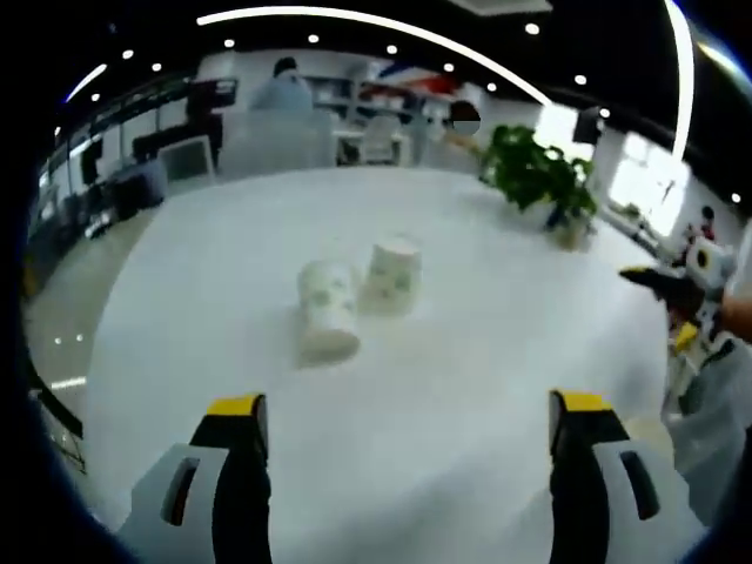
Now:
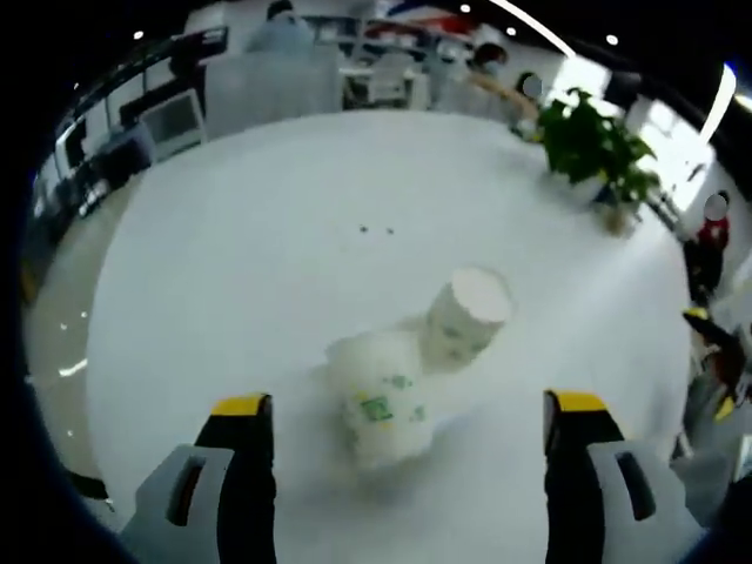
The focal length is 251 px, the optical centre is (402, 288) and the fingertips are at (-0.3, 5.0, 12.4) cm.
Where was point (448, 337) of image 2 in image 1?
[377, 276]
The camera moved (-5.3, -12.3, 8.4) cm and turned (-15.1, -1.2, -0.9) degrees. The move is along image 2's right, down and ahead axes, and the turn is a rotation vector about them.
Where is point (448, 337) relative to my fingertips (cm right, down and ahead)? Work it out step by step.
Same point in image 1: (377, 276)
Lens distortion: small
With the camera's turn undone = (377, 276) rotated by (15.1, 1.2, 0.9) degrees = (382, 207)
Shift in y = 207 − 337 = -130 px
Pixels from centre = 207 − 288 = -81 px
Depth = (focal length × move down − pixels from centre × move ahead) / shift = (251 × (-12.3) − (-81) × 8.4) / (-130) = (-3087.3 − (-680.4)) / (-130) = -2406.9 / (-130) = 18.5 cm
Right of the camera = (x − centre x) × depth / focal length = (448 − 402) × 18.5 / 251 = 3.4 cm
Down from the camera = (y − centre y) × depth / focal length = (337 − 288) × 18.5 / 251 = 3.6 cm
From the fingertips = (right, down, depth) − fingertips = (3.4, 3.6, 18.5) − (-0.3, 5.0, 12.4) = (3.7, -1.4, 6.1) cm
Would closing now pinch that exact spot? no
